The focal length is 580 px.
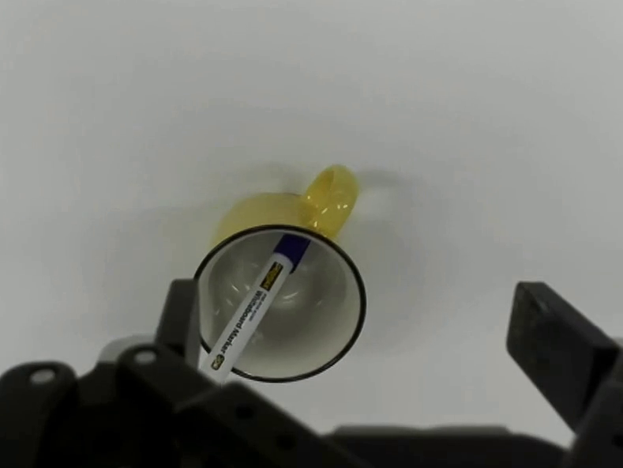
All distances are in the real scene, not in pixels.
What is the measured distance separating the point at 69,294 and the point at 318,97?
0.220m

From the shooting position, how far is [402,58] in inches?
14.18

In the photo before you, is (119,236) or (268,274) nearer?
(268,274)

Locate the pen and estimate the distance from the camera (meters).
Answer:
(250, 314), 0.327 meters

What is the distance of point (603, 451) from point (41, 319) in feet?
1.293

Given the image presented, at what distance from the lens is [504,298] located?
1.380ft

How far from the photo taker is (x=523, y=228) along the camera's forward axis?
1.323ft

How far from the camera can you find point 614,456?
0.087 m

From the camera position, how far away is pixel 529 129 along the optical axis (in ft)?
1.249

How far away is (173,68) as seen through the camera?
0.351 m

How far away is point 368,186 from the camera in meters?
0.386

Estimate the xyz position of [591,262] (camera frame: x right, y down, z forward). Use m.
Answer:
(0.188, 0.020, 0.416)

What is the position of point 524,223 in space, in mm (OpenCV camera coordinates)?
(140, -7, 402)

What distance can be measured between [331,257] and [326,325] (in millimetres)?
42

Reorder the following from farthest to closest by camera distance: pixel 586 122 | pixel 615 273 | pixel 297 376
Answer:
pixel 615 273
pixel 586 122
pixel 297 376

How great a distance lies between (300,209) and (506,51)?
0.157 meters

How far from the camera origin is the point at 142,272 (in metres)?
0.395

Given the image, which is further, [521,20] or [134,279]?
[134,279]
